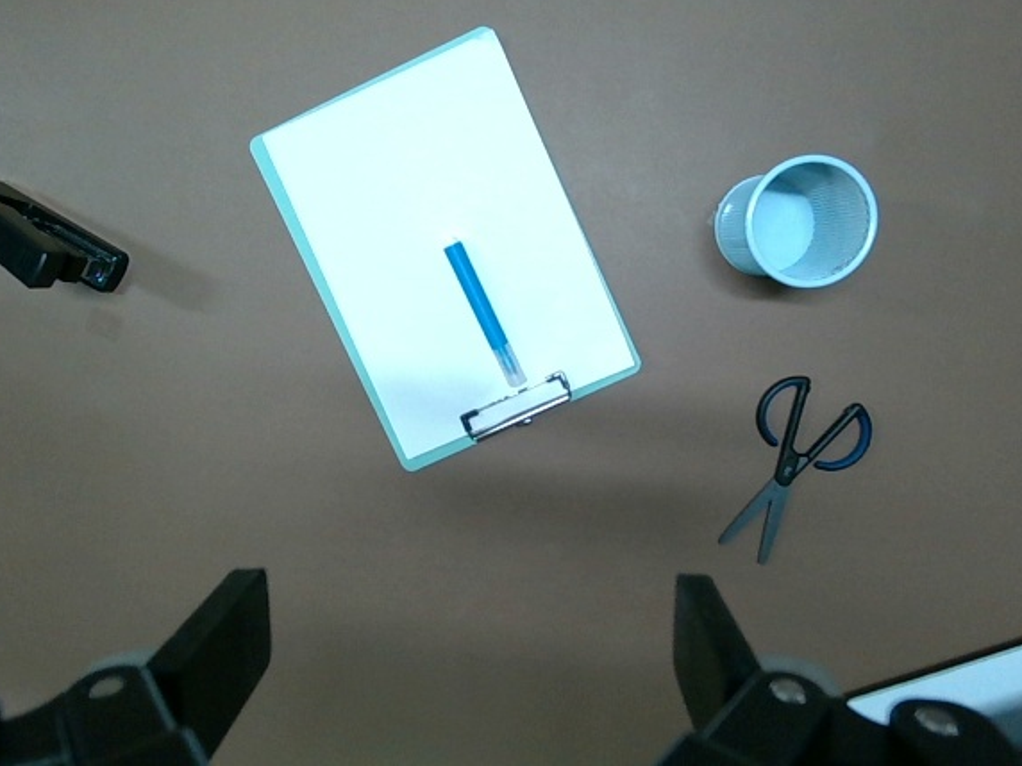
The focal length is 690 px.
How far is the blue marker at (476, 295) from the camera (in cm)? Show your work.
Actual span ≈ 12.7 cm
Endpoints: (452, 245), (518, 384)
Span in the image = √((518 - 452)² + (384 - 245)²) = 154 px
Depth = focal length · actual span / span in the image = 690 · 12.7 / 154 = 56.9 cm
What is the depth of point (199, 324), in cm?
59.0
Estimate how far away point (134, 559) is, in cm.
61.3
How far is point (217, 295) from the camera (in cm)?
58.7
